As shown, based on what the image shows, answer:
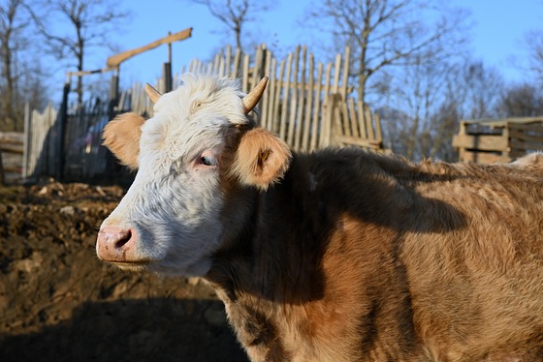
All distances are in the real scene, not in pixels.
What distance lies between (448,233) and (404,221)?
0.29 meters

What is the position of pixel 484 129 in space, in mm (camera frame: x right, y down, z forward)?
(8092, -1975, 23972)

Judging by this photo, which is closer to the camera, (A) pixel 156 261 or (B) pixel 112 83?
(A) pixel 156 261

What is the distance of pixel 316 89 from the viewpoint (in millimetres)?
10319

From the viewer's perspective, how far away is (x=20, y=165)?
16.4m

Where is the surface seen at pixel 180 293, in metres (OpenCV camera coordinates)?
(-1.16, 1.44, 8.00)

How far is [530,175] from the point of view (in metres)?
4.61

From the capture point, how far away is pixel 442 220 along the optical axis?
12.9 ft

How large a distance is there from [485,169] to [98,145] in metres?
10.6

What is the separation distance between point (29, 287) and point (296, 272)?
4.88m

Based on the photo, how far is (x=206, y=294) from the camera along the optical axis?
8.07m

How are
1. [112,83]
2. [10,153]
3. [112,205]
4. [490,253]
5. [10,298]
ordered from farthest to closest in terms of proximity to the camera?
[10,153] > [112,83] > [112,205] > [10,298] > [490,253]

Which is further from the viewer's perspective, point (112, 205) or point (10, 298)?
point (112, 205)

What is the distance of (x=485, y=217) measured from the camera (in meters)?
4.03

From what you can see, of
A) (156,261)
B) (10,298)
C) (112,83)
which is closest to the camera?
(156,261)

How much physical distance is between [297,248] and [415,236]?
72 cm

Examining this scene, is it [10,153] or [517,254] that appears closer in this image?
[517,254]

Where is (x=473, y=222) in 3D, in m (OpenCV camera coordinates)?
(1.27, 0.26, 3.98)

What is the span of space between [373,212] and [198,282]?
4740mm

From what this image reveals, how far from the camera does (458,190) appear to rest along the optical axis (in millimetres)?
4172

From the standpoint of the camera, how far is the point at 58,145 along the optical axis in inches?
567

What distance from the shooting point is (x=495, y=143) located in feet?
42.9

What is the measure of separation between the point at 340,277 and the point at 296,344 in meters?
0.49
